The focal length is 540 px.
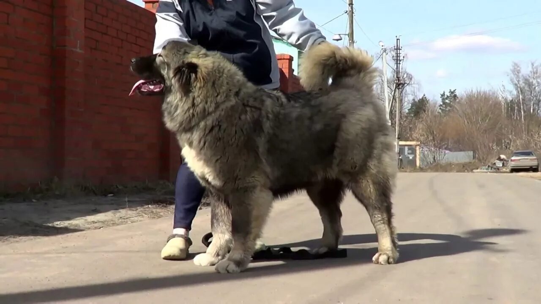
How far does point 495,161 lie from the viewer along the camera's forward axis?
4872 centimetres

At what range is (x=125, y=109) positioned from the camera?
9.71 metres

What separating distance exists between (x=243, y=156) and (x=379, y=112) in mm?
1254

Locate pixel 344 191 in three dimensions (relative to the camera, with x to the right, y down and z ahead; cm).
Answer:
(65, 34, 466)

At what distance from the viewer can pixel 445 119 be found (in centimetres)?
6756

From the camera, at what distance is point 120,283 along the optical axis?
3.49m

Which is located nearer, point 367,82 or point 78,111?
point 367,82

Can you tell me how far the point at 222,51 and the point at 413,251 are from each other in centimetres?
242

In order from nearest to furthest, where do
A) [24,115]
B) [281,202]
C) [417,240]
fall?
[417,240] < [24,115] < [281,202]

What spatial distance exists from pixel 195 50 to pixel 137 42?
255 inches

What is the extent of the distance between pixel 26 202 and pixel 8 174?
512mm

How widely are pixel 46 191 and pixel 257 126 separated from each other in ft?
15.5

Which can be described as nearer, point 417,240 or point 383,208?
point 383,208

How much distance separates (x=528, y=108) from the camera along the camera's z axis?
71625 mm

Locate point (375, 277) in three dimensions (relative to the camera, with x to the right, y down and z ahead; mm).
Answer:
(736, 879, 3754)

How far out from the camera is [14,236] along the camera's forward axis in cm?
511

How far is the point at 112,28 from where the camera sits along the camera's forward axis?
9.33 metres

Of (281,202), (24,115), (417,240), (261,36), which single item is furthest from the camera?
(281,202)

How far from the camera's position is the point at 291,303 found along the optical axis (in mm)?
3107

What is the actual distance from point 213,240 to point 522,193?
29.8 ft

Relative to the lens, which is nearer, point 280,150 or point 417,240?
point 280,150

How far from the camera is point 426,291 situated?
338 cm

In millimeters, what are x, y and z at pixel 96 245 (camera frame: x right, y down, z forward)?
(-1529, 827, 4707)
